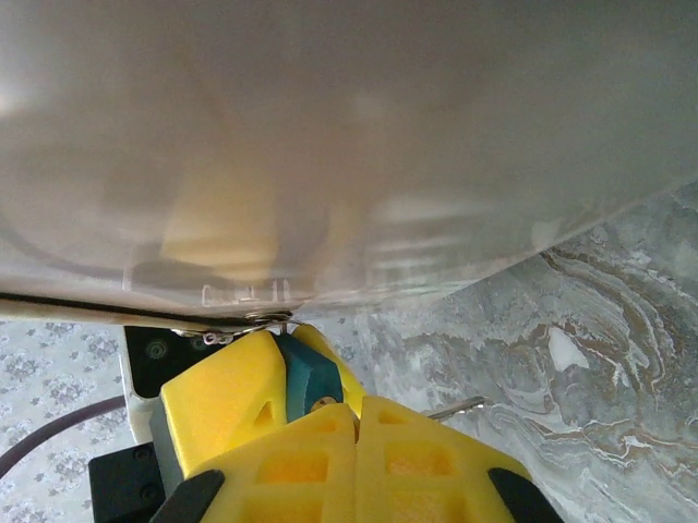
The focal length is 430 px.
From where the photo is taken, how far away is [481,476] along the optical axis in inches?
2.41

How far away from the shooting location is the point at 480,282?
223 mm

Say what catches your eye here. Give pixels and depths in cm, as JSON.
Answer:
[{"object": "padlock", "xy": [308, 371], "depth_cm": 10.1}]

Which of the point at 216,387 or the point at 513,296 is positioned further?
the point at 513,296

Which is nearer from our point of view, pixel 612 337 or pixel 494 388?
pixel 612 337

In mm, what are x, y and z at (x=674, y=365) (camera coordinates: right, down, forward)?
(90, 29, 116)

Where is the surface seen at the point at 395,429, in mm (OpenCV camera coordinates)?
(8, 30, 76)

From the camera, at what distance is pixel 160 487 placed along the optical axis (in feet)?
0.47

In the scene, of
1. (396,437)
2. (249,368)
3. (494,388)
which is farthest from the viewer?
(494,388)

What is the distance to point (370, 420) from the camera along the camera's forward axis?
0.08m

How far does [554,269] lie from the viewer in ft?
0.52

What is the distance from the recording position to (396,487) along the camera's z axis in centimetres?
6.0

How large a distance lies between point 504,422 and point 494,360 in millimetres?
37

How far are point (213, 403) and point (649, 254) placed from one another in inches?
4.83

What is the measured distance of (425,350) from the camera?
1.130ft

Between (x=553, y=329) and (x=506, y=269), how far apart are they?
36mm

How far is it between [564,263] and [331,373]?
3.86 inches

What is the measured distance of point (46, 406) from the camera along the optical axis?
689mm
